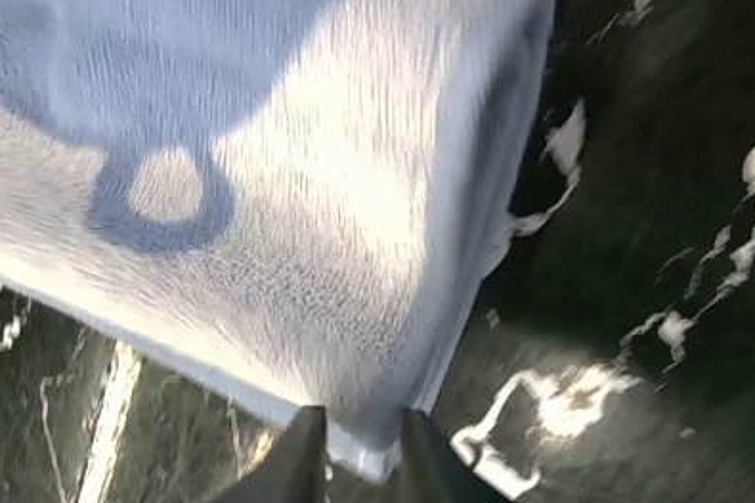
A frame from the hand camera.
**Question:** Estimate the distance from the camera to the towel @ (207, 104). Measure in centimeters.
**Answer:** about 17.2cm

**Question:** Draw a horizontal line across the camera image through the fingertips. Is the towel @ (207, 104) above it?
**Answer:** yes

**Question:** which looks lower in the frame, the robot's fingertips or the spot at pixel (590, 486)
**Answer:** the spot at pixel (590, 486)

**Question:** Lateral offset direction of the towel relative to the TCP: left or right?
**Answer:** left

